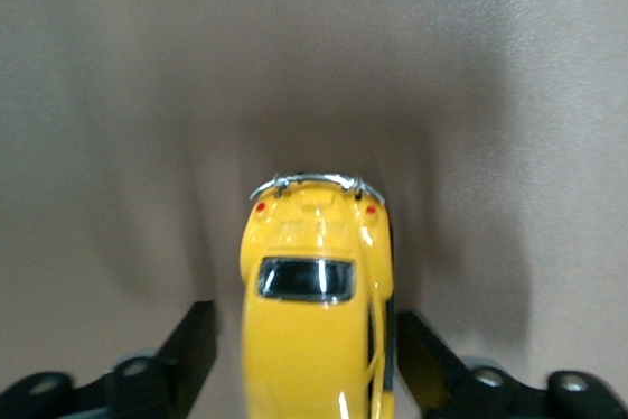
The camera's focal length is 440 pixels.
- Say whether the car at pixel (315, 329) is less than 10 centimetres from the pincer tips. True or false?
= true
